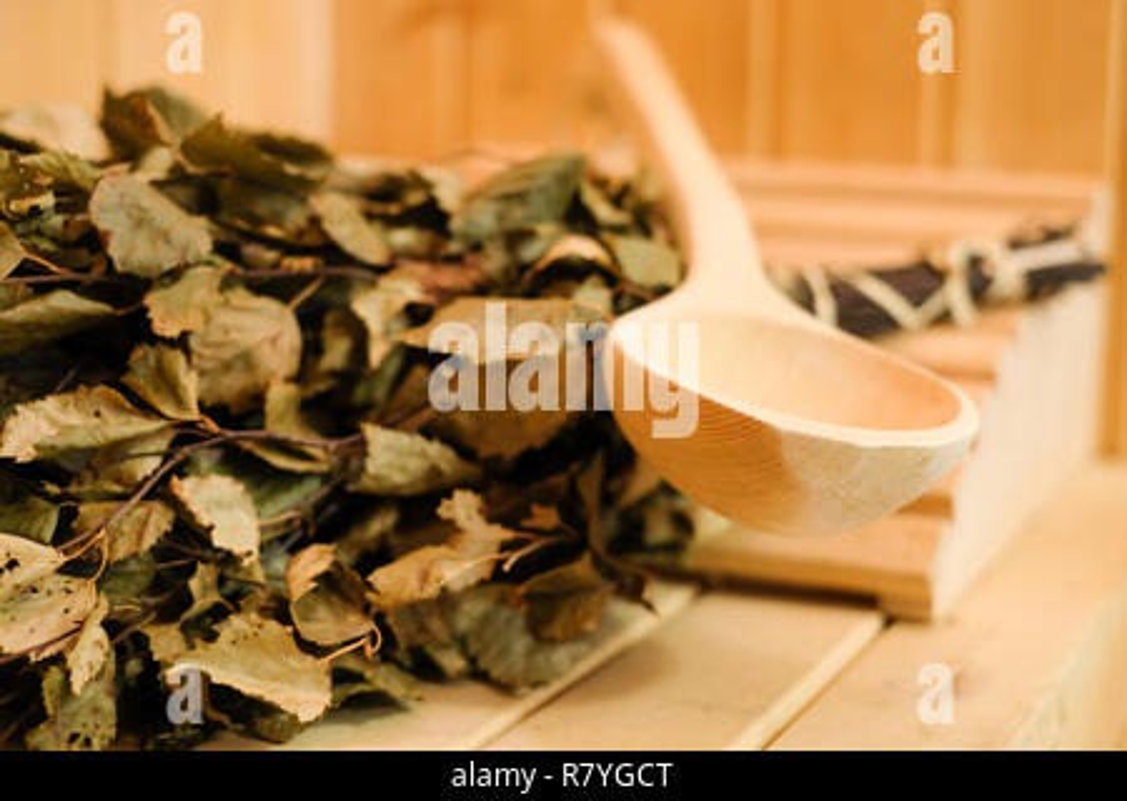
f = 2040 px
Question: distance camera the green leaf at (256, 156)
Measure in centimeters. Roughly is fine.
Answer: Roughly 72 cm

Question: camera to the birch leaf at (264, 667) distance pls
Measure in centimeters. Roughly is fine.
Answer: Roughly 65 cm

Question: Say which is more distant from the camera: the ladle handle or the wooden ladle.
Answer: The ladle handle

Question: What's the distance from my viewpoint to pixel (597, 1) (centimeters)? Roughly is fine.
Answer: Roughly 113 cm

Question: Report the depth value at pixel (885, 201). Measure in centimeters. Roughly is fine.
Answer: Roughly 100 cm

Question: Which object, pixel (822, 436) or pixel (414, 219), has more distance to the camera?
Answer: Pixel (414, 219)

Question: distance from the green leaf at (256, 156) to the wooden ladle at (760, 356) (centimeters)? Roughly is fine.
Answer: Roughly 19 cm

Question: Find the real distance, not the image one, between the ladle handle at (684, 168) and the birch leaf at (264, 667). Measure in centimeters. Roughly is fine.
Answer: Roughly 31 cm

